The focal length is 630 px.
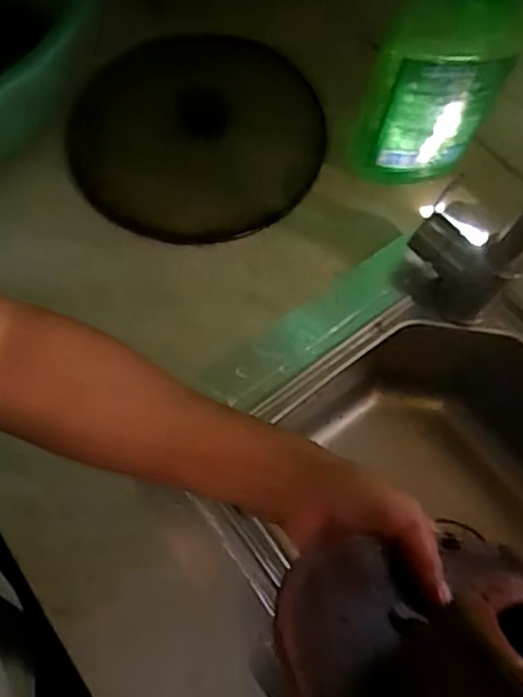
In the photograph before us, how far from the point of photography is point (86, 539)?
0.492m

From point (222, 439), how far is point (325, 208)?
0.313 meters

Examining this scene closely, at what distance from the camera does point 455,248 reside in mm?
540

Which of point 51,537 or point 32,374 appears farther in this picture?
point 51,537

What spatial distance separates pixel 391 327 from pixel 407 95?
199 millimetres

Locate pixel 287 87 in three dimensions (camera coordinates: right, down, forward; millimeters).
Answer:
(26, -273, 647)

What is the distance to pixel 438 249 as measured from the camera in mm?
546

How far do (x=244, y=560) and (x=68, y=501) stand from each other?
0.481ft

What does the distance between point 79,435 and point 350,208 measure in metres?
0.367

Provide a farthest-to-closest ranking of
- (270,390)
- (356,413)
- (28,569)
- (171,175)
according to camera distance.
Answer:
(356,413), (171,175), (270,390), (28,569)

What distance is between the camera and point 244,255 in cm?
58.0

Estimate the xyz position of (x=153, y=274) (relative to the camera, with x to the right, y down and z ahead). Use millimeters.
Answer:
(-99, -68, 564)

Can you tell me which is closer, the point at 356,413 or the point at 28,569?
the point at 28,569

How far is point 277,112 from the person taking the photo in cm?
64.2

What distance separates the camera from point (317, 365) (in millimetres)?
557

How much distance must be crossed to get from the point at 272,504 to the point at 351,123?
39.9 centimetres

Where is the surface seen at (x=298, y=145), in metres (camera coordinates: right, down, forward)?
(0.037, -0.208, 0.634)

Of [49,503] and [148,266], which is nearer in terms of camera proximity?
[49,503]

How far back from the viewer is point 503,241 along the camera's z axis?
0.496 meters

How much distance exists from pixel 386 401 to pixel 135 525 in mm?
333

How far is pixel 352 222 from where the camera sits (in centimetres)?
60.3

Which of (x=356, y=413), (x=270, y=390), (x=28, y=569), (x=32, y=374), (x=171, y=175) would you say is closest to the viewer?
(x=32, y=374)

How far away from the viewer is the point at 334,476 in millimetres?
369
